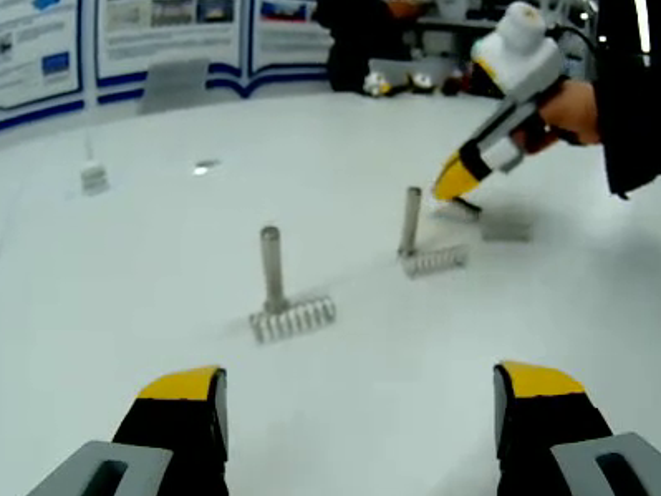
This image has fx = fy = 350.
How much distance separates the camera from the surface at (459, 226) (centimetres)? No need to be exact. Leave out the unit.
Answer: 33
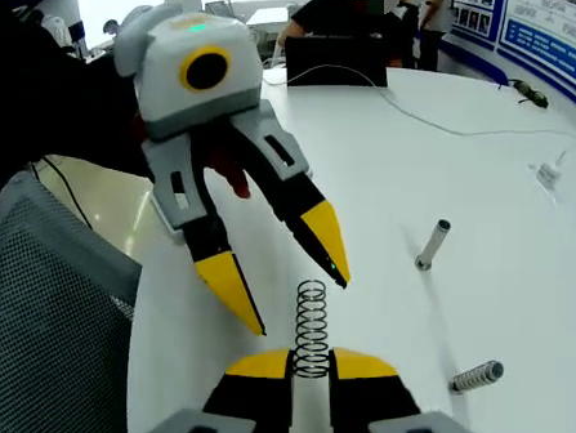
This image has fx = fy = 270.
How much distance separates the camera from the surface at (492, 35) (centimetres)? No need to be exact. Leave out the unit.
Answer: 167
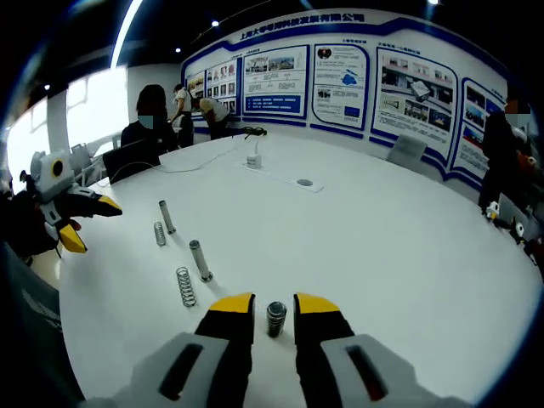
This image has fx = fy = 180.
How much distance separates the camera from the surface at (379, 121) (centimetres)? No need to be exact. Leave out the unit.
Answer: 153
